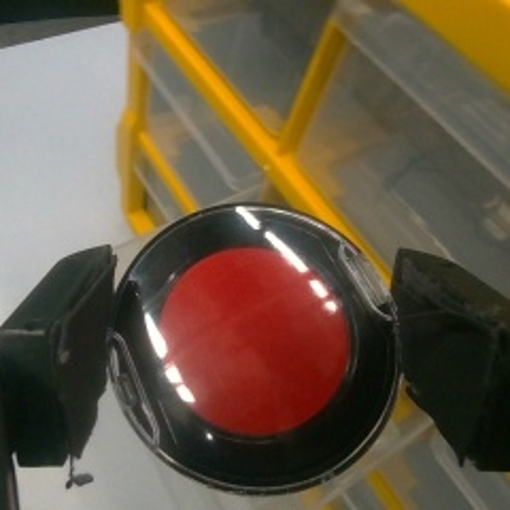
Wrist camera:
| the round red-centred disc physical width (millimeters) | 33 |
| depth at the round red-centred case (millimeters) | 83 |
